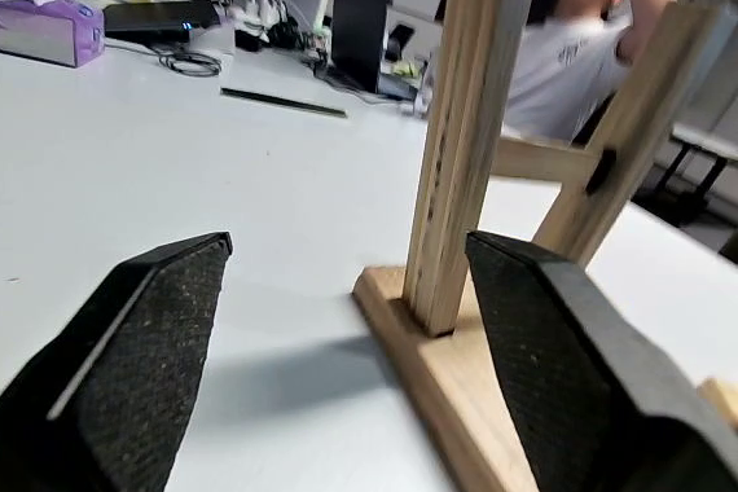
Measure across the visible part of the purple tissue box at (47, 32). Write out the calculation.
True span ≈ 6.7 cm
Endpoints: (47, 3), (47, 60)
Span in the image = 60 - 3 = 57 px
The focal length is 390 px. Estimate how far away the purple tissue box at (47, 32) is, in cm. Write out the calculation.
Distance from the camera = focal length × true span / span in the image = 390 × 6.7 / 57 = 45.8 cm
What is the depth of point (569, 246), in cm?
25.4
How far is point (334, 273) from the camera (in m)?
0.288
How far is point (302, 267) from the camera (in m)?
0.283
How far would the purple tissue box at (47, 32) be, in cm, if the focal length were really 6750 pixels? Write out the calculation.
Distance from the camera = focal length × true span / span in the image = 6750 × 6.7 / 57 = 793.4 cm
